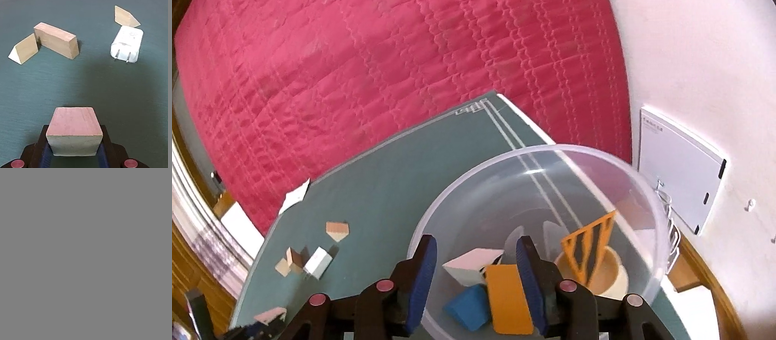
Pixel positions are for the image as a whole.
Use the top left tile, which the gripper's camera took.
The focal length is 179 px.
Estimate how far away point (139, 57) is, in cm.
19.6
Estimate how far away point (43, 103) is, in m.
0.163
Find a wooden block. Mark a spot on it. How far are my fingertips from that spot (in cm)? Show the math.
Where the fingertips would meet: at (76, 130), depth ≈ 13.1 cm
Wooden block: at (74, 131), depth ≈ 9.7 cm
Ahead = object depth - fingertip depth = 9.7 - 13.1 = -3.4 cm
Right of the fingertips ≈ -0.1 cm
Down from the fingertips ≈ -0.8 cm
Distance = √(ahead² + right² + down²) = √((-3.4)² + (-0.1)² + (-0.8)²) = 3.5 cm
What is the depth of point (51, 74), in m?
0.189
